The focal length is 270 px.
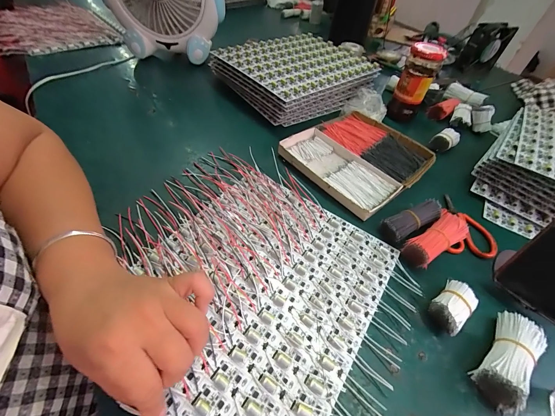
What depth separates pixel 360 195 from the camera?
39.0 cm

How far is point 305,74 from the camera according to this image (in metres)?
0.526

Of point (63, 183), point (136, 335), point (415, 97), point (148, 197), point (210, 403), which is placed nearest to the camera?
point (136, 335)

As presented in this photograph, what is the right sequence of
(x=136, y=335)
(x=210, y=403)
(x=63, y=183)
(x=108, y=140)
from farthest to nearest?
(x=108, y=140) > (x=63, y=183) > (x=210, y=403) > (x=136, y=335)

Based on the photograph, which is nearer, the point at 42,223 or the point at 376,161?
the point at 42,223

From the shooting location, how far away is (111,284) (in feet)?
0.676

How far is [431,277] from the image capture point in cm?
31.6

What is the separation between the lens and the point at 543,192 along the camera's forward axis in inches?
15.18

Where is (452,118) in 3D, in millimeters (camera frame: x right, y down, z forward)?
(364, -186, 553)

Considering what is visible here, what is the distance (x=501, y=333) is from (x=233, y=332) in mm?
268

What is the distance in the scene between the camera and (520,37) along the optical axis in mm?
1456

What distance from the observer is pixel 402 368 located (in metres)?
0.256

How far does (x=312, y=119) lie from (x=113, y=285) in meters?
0.465

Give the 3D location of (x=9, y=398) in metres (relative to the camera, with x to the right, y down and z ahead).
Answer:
(-0.209, 0.149, 0.207)

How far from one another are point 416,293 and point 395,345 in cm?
6.6

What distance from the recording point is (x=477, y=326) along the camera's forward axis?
0.286 meters

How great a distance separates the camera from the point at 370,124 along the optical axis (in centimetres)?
50.6

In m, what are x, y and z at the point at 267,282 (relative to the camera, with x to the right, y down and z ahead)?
(-0.011, 0.083, 0.299)

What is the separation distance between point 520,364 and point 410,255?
0.431ft

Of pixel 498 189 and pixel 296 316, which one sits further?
pixel 498 189

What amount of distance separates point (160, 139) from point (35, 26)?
1.816 feet

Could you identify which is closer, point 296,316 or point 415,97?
point 296,316

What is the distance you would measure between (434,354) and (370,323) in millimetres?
66
